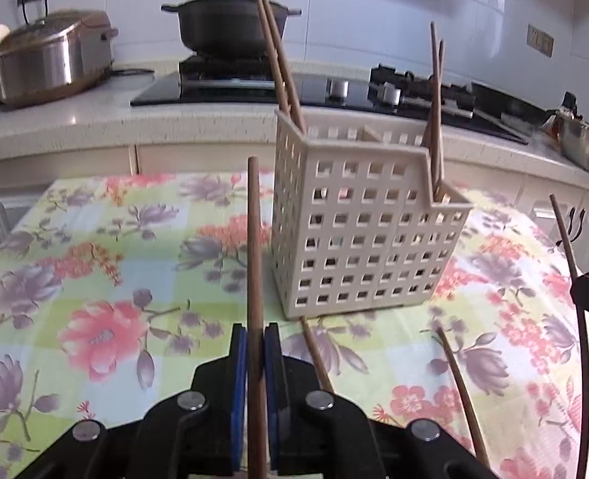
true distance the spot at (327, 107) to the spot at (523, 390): 18.7 inches
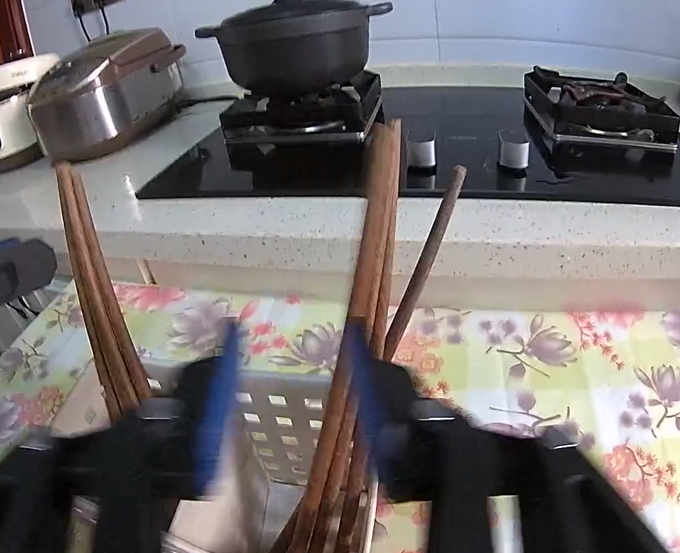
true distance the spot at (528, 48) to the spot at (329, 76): 19.5 inches
